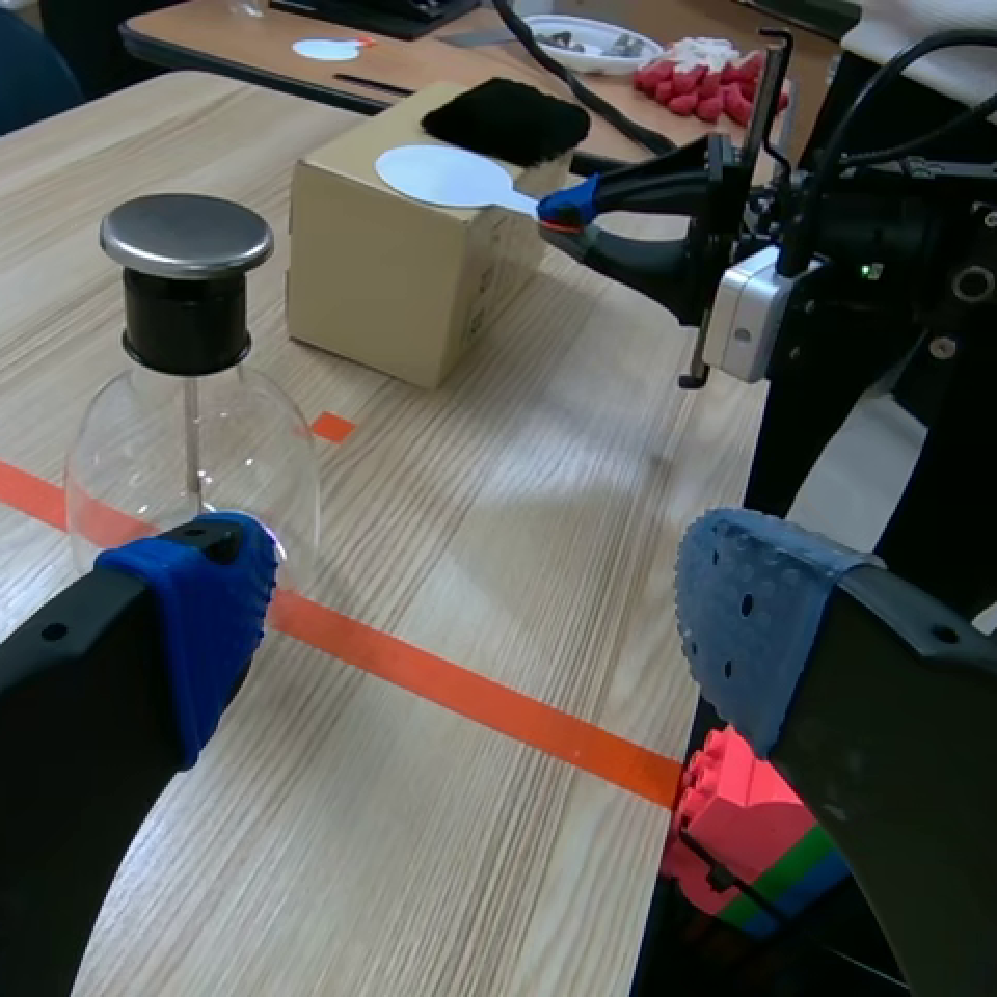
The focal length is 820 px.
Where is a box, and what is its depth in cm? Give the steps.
Pixel: (397, 281)
Edge pixels: (341, 137), (455, 363)
Apparent span = sqrt((455 - 341)^2 + (363 - 137)^2) = 253 px
Real span ≈ 13.2 cm
Distance = focal length * real span / apparent span = 820 * 13.2 / 253 = 42.8 cm
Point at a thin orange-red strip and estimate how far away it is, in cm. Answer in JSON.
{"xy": [385, 655], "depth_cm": 32.7}
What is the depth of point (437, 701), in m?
0.31
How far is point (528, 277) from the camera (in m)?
0.56
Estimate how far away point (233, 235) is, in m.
0.24
